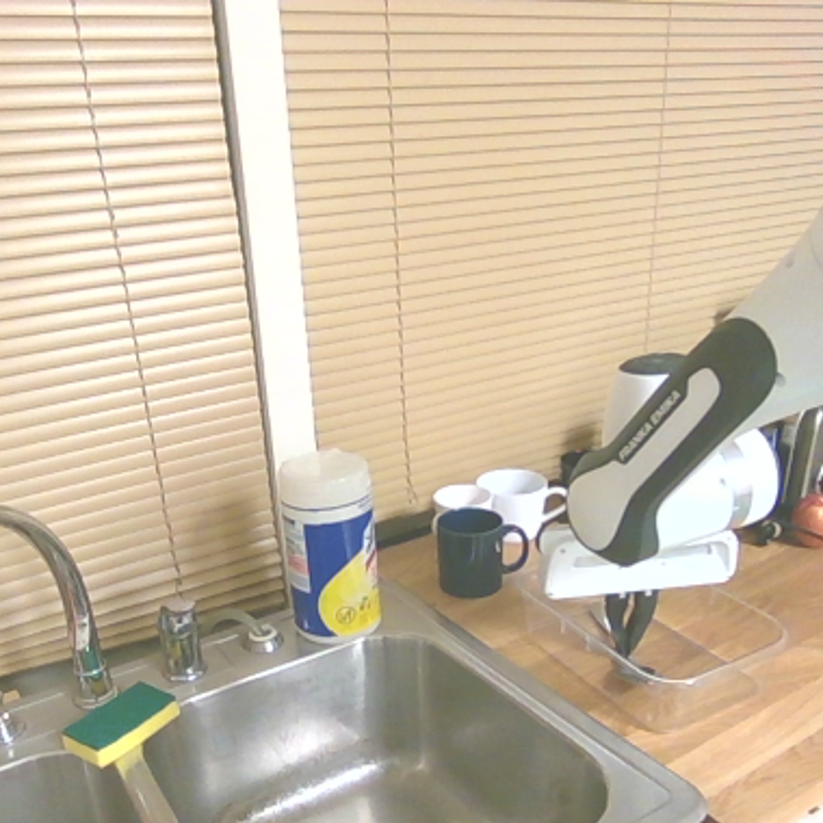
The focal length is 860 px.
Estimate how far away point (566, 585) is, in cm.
87.9
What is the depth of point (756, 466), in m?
0.692
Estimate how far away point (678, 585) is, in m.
0.882
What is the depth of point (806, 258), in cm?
51.8
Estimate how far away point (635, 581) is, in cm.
87.8
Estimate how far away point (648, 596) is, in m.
0.898
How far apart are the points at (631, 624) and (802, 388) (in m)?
0.440
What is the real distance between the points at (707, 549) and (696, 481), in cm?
20.8
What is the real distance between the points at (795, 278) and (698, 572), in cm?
41.1
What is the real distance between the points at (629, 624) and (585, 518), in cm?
26.9
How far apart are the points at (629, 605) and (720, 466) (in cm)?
25.4
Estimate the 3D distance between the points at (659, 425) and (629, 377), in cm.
15.3
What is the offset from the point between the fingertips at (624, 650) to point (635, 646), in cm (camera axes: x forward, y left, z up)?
-1.8, -0.6, 0.7
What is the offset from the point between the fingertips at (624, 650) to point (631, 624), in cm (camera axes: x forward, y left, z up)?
-2.3, 0.0, 3.2
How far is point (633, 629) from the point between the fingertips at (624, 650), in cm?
4.1
